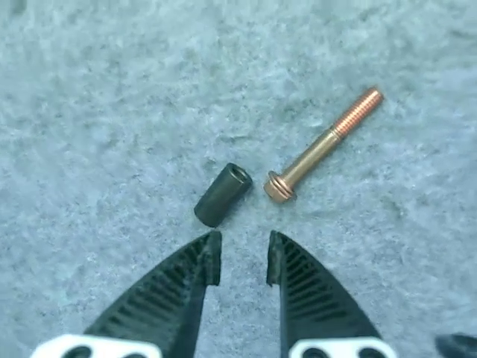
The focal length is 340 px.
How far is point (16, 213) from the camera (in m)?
0.237
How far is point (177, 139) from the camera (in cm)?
19.4
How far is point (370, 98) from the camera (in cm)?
16.1
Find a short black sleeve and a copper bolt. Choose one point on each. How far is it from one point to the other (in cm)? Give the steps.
Short black sleeve: pixel (223, 195), depth ≈ 18.2 cm
Copper bolt: pixel (323, 146), depth ≈ 16.9 cm
Difference across the image ≈ 5.7 cm
Depth difference = 18.2 − 16.9 = 1.3 cm
Distance = √(difference across the image² + depth difference²) = √(5.7² + 1.3²) = 5.8 cm
